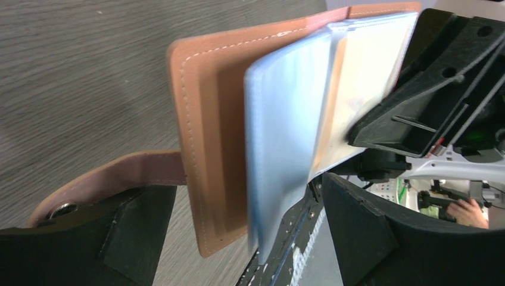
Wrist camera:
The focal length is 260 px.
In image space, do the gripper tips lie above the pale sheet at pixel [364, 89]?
No

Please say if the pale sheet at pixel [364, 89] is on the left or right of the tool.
right

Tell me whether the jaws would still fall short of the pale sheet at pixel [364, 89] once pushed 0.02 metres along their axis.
Yes

